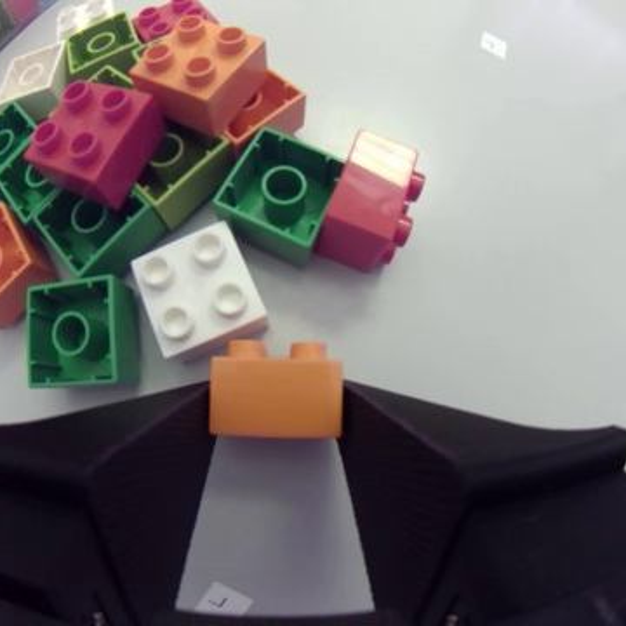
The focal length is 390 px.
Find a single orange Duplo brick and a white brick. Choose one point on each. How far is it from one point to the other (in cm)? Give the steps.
Single orange Duplo brick: pixel (277, 386), depth ≈ 9.1 cm
White brick: pixel (199, 296), depth ≈ 10.9 cm
Gap in the image plane ≈ 3.0 cm
Depth gap = 10.9 − 9.1 = 1.8 cm
Total distance = √(gap in the image plane² + depth gap²) = √(3.0² + 1.8²) = 3.5 cm
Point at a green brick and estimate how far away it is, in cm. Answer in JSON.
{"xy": [80, 331], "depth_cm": 11.5}
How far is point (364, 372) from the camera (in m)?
0.121
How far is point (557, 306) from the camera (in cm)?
12.5
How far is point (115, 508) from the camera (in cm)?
4.2
